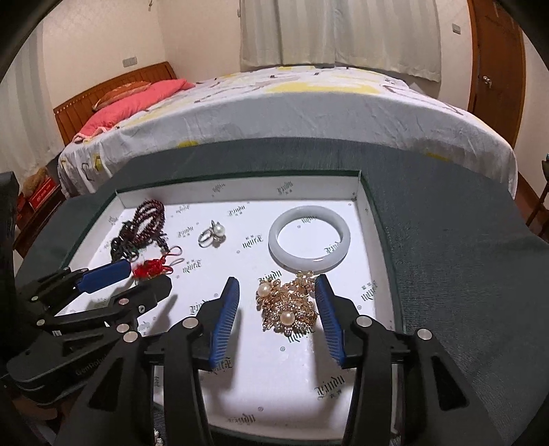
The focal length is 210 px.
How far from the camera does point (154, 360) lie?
61mm

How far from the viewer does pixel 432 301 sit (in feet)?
0.410

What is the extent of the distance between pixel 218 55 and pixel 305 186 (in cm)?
203.0

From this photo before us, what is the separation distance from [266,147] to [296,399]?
1.203 feet

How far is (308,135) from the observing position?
1.248 ft

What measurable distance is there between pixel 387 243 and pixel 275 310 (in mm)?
88

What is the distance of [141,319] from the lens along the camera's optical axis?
0.140 meters

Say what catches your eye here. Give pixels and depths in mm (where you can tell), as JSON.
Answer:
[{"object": "pearl ring", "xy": [213, 233]}, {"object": "black pendant", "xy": [140, 223], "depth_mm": 218}, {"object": "red knotted charm", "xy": [150, 268], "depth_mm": 160}, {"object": "shallow white-lined box", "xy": [240, 191], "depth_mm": 221}, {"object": "bed", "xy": [292, 109], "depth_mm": 365}, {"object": "white jade bangle", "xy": [308, 236]}]

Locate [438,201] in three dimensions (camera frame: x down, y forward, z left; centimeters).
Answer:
(-3.7, 21.1, -20.8)

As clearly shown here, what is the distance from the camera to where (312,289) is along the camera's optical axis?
13.9cm

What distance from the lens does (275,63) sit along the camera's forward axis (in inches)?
52.38

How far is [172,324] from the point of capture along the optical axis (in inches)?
5.40

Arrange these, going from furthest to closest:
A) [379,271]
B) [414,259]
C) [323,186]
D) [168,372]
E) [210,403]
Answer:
[323,186], [414,259], [379,271], [210,403], [168,372]

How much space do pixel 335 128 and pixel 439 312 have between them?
35.3 centimetres

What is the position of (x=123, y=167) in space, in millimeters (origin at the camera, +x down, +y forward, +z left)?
(-182, 468, 443)

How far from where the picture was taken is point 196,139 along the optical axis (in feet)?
1.487

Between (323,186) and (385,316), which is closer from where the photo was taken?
(385,316)

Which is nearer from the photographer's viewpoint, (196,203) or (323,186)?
(323,186)
